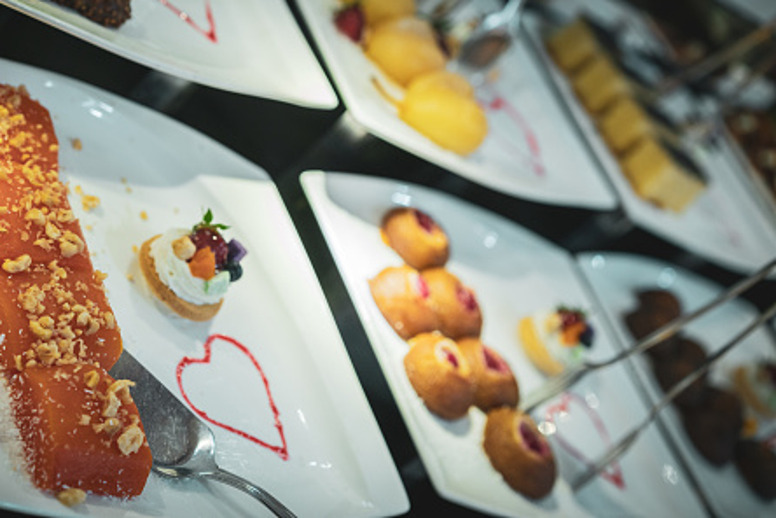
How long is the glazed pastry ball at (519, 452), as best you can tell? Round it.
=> 5 centimetres
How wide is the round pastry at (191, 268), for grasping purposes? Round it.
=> 4 centimetres
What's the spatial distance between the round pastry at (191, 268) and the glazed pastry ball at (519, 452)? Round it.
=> 20 centimetres
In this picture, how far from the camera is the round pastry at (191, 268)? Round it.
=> 44 centimetres
